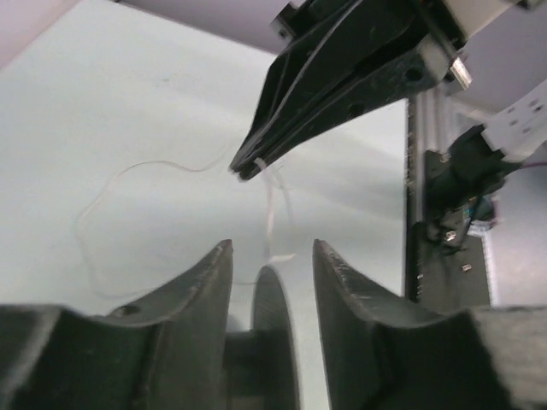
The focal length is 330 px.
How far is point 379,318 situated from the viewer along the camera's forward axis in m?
0.065

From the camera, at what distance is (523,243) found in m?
0.579

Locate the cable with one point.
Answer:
(109, 183)

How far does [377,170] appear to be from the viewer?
0.597 metres

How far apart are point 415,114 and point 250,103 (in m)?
0.356

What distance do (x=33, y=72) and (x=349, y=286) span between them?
2.192 ft

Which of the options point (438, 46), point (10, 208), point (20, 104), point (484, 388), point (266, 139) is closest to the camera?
point (484, 388)

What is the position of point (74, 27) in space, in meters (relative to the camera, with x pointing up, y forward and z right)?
(0.328, 0.628, -0.381)

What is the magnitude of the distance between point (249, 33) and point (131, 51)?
0.267 metres

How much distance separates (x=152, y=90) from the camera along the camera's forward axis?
1.924 feet

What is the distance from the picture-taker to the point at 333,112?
0.549 ft

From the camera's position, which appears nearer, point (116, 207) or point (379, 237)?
point (116, 207)

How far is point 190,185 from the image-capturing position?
19.61 inches

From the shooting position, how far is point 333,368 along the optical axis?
3.62 inches

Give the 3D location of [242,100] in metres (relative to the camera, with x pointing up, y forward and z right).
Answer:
(0.187, 0.618, -0.061)

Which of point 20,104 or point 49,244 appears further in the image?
point 20,104

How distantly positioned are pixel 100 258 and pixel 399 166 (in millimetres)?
512

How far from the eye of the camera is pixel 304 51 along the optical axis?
0.603 ft
